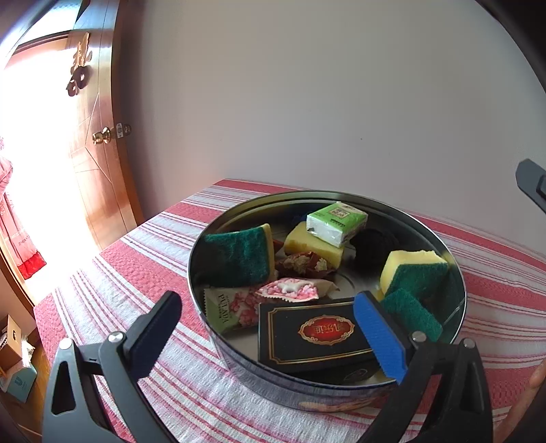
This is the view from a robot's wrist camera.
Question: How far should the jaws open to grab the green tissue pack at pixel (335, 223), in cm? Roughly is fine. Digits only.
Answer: 6

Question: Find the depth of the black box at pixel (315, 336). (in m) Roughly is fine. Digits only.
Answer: 0.11

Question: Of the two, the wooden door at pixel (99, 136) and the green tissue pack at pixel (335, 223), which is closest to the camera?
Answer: green tissue pack

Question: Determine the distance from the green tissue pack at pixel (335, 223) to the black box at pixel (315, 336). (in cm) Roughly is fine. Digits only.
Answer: 13

